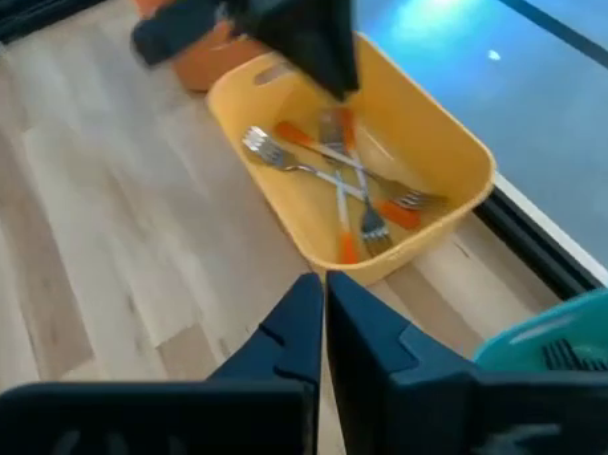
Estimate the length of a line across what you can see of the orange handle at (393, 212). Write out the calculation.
Physical size ≈ 3.9 cm
Edges: (376, 206), (420, 223)
Size in pixels = √((420 − 376)² + (223 − 206)²) = 47 px
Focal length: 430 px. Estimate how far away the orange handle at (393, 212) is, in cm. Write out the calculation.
Distance = focal length × physical size ÷ size in pixels = 430 × 3.9 ÷ 47 = 35.7 cm
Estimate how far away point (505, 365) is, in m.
0.26
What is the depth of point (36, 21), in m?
0.55
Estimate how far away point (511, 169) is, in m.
1.38
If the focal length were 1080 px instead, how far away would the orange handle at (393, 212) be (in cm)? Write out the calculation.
Distance = focal length × physical size ÷ size in pixels = 1080 × 3.9 ÷ 47 = 89.6 cm
